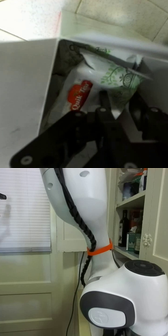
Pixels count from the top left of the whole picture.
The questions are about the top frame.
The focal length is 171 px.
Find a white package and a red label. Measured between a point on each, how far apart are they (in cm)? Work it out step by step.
White package: pixel (97, 76), depth ~ 15.5 cm
Red label: pixel (80, 94), depth ~ 15.2 cm
Difference in the image plane ~ 2.2 cm
Depth difference = 15.5 - 15.2 = 0.3 cm
Distance = sqrt(difference in the image plane**2 + depth difference**2) = sqrt(2.2**2 + 0.3**2) = 2.2 cm
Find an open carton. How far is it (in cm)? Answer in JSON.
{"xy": [160, 91], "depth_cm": 15.8}
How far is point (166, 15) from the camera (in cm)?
22.0
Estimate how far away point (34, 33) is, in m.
0.210
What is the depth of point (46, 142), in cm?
9.2
